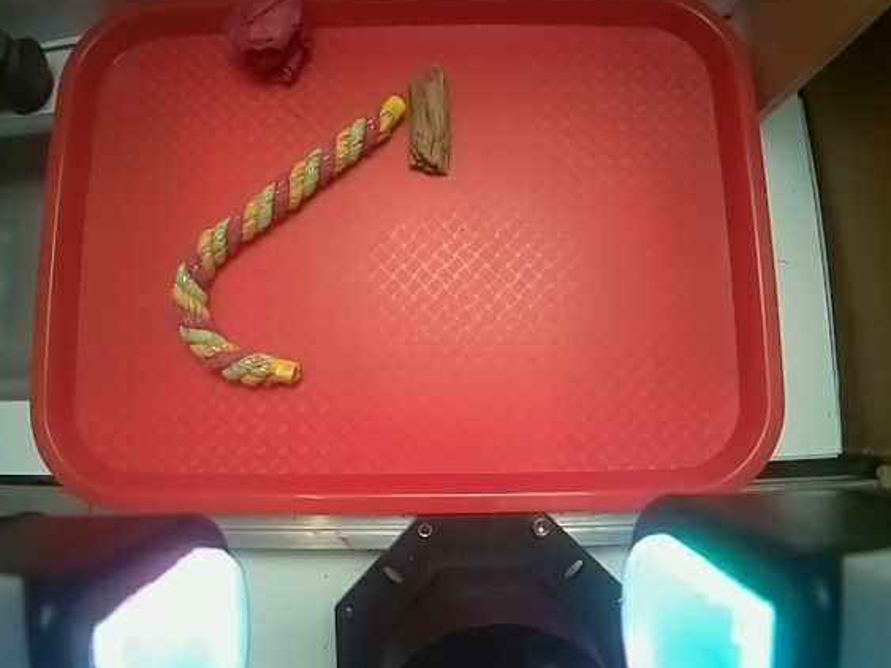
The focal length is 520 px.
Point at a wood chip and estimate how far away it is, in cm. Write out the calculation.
Pixel: (431, 121)
Edges: (429, 68), (429, 173)
Span in the image = 173 − 68 = 105 px
Physical span ≈ 6.2 cm
Distance = focal length × physical span / span in the image = 520 × 6.2 / 105 = 30.7 cm
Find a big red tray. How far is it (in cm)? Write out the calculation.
Pixel: (602, 363)
Edges: (41, 250), (769, 250)
Span in the image = 769 − 41 = 728 px
Physical span ≈ 41.3 cm
Distance = focal length × physical span / span in the image = 520 × 41.3 / 728 = 29.5 cm
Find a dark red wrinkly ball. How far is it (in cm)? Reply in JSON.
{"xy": [266, 32], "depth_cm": 27.7}
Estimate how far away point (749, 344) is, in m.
0.281
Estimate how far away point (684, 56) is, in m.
0.302
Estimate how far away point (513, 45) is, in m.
0.305
